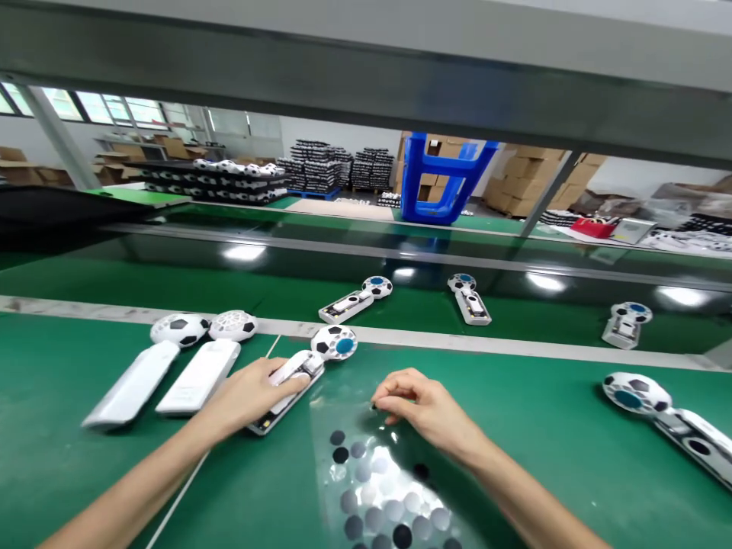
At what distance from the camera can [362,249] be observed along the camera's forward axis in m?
0.692

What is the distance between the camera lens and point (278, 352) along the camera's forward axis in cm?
38.6

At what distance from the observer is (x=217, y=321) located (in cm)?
36.4

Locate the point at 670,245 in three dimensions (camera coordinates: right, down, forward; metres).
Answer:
(1.675, -0.211, 1.168)

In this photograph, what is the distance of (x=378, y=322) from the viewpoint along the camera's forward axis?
1.542 ft

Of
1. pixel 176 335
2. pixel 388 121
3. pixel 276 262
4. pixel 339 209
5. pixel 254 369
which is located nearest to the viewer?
pixel 254 369

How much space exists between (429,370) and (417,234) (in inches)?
35.81

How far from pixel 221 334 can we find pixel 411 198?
980mm

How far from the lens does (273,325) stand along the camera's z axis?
413mm

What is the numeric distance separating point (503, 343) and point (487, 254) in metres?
0.805

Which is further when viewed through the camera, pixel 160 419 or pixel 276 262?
pixel 276 262

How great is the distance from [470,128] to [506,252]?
0.675 m

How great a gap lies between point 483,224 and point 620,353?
1.011 meters

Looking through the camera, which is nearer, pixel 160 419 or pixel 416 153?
pixel 160 419

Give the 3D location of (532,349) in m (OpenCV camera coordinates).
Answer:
(0.289, 0.172, 0.393)

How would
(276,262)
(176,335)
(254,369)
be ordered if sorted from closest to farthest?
(254,369) → (176,335) → (276,262)

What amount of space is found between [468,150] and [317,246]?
99.3 cm

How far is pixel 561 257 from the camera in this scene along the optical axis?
1.405 m

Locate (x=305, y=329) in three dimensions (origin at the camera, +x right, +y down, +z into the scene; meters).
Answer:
(-0.105, 0.126, 0.428)

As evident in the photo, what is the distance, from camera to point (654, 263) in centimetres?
110.1

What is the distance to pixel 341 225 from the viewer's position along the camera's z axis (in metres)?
0.979

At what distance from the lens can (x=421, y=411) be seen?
0.753ft

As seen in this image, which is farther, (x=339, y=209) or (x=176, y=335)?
(x=339, y=209)
